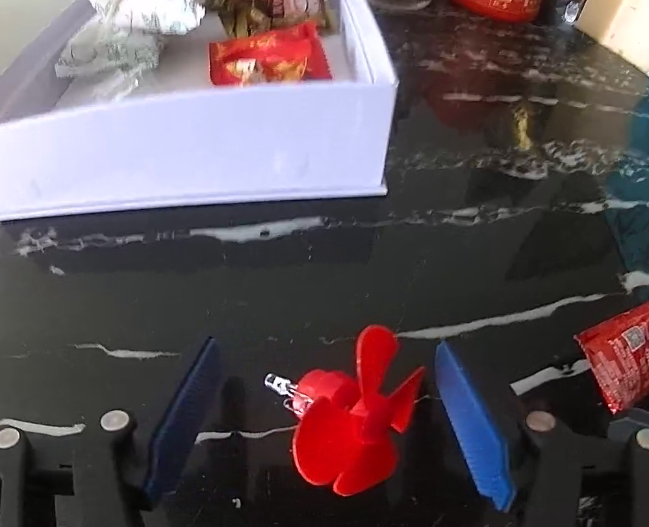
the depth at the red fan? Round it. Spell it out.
Ten centimetres.

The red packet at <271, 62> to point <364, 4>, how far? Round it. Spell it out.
Six centimetres.

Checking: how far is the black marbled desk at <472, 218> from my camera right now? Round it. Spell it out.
Eighteen centimetres.

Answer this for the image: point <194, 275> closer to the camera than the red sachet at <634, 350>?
No.

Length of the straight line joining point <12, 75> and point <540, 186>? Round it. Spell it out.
Thirty-two centimetres.

